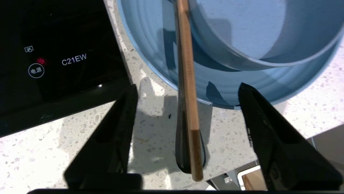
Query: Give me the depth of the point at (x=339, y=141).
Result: 51.4cm
